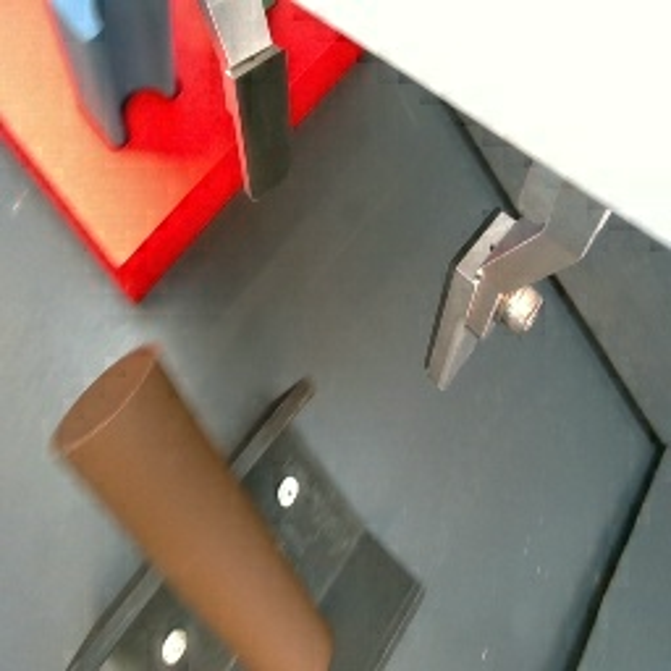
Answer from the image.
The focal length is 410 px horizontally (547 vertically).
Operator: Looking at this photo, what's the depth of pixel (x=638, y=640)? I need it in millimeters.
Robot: 257 millimeters from the camera.
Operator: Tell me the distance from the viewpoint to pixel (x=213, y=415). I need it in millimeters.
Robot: Close to 225 millimeters.
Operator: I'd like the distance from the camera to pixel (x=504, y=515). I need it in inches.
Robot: Maybe 10.6 inches.
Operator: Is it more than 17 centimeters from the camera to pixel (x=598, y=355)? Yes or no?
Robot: Yes
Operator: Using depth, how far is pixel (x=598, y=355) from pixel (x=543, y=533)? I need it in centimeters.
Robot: 11.8 centimeters or so.
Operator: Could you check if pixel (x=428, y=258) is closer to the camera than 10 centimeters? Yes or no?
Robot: No
